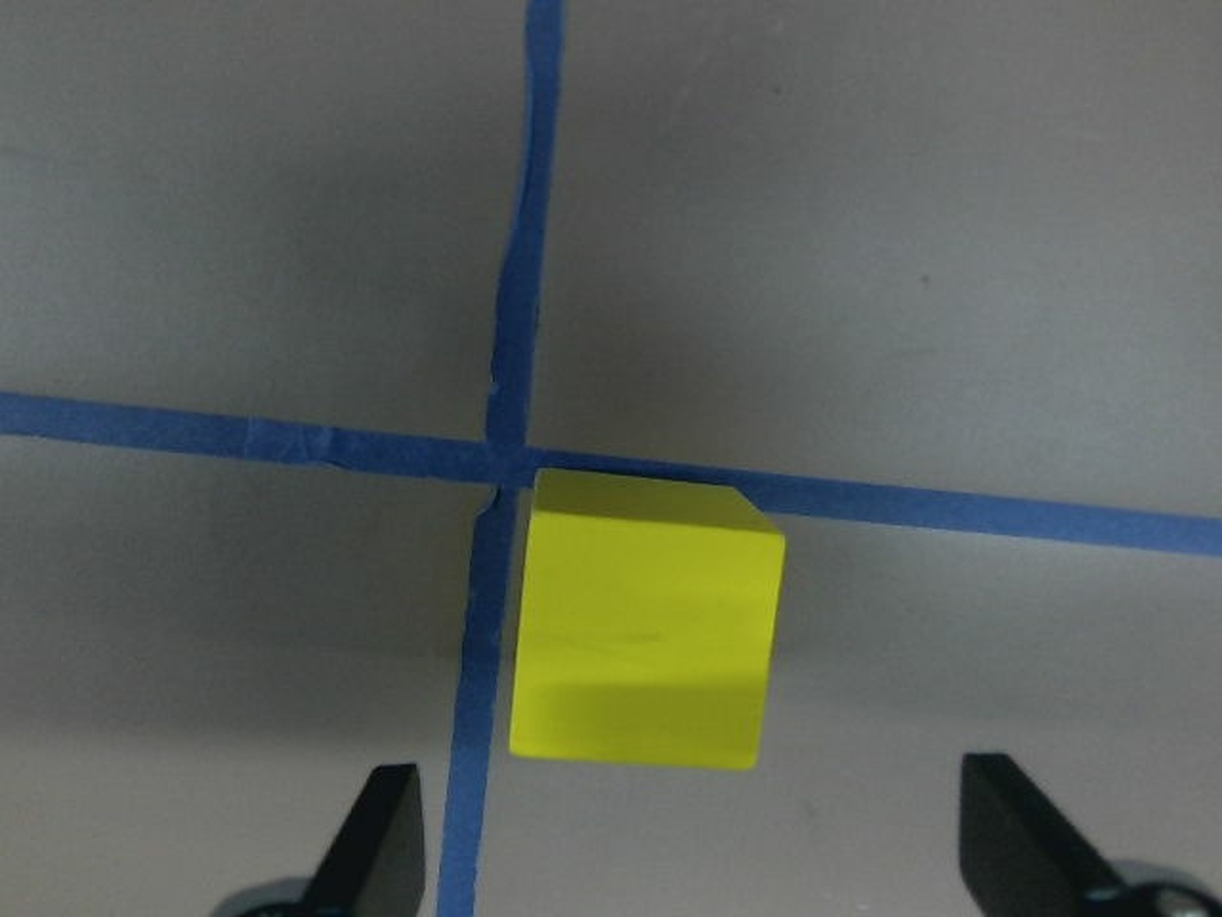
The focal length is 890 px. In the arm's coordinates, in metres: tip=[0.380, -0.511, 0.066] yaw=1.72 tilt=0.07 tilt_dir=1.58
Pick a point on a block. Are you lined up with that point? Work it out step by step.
Block: at (650, 621)
Going straight down, the gripper lands at: (674, 743)
Gap right in the image ≈ -0.004 m
Gap up in the image ≈ 0.024 m
Image right, in the arm's axes = (cos(yaw), sin(yaw)) = (cos(1.72), sin(1.72)) = (-0.149, 0.989)
Image up, in the arm's axes = (-sin(yaw), cos(yaw)) = (-0.989, -0.149)
Move = gap right × image right + gap up × image up = -0.004 × (-0.149, 0.989) + 0.024 × (-0.989, -0.149) = (-0.023, -0.008) m
Goal = tip + move = (0.380, -0.511) + (-0.023, -0.008) = (0.357, -0.519) m
Distance to move = √((-0.023)² + (-0.008)²) = 0.024 m
Lined up (within 0.02 m)? 0.024 ≥ 0.02, so no
